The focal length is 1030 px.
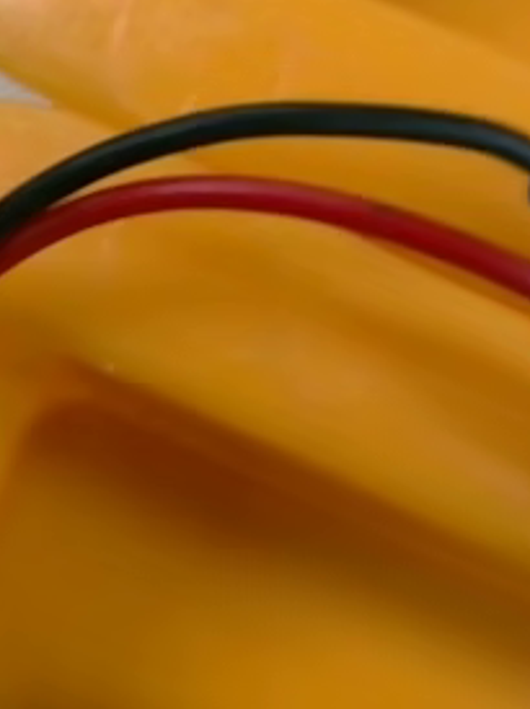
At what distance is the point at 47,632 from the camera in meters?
0.129

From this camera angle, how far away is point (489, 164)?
0.069m

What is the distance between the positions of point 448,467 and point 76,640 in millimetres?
76

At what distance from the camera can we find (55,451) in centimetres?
13.1

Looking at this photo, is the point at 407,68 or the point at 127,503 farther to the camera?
the point at 127,503

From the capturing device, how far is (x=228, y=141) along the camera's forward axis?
0.213ft

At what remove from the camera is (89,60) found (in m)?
0.068

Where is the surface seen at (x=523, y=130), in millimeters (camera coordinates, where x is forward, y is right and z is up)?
(70, 17, 15)

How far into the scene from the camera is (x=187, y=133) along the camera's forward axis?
64mm

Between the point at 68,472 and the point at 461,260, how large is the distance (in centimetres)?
8.0

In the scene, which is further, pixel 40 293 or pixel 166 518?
pixel 166 518

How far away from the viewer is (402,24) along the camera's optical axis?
0.070 m

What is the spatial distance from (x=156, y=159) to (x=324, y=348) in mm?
16

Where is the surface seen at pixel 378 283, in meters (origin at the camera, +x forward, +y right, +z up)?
(0.069, 0.007, 0.005)

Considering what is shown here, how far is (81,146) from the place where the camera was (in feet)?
0.222

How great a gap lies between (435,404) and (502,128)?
0.059 feet

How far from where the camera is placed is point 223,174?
6.8 centimetres

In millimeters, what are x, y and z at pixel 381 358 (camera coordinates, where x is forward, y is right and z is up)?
(69, 7, 0)

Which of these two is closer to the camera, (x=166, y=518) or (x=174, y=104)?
(x=174, y=104)
